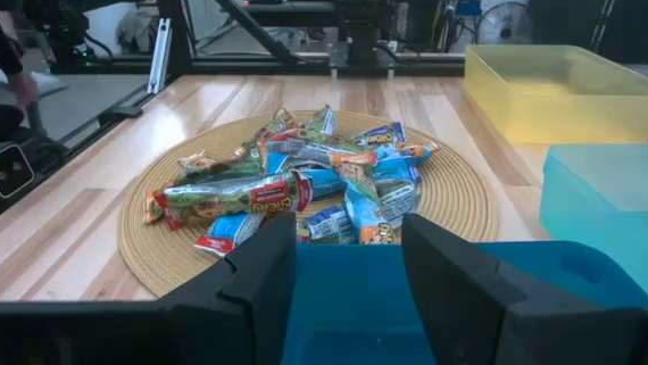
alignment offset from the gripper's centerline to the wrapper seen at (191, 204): Left 11.5cm, down 8.7cm.
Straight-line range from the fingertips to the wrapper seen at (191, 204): 23.3cm.
